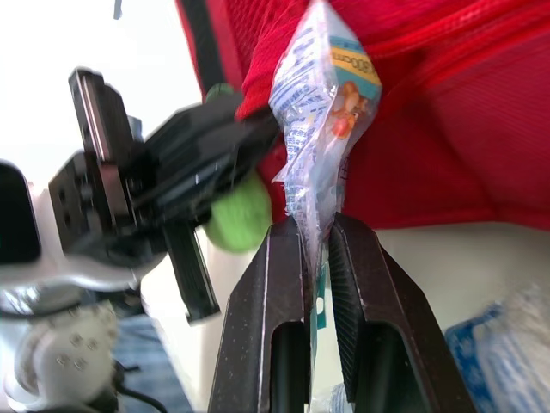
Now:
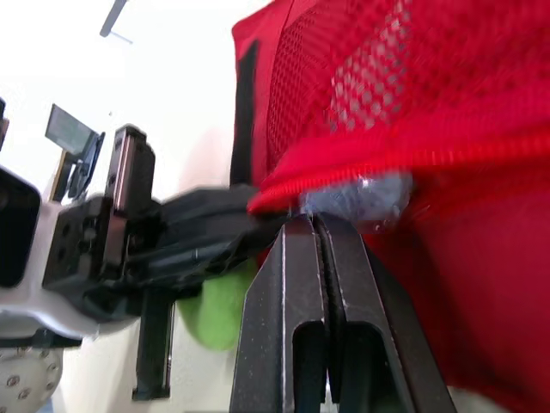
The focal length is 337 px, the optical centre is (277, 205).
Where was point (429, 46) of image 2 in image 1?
out of view
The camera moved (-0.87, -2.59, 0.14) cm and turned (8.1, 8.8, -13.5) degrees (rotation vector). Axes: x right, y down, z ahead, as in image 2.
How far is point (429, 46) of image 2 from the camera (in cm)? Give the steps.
Match in image 1: out of view, so can't triangulate
Depth by eye ≈ 8.9 cm
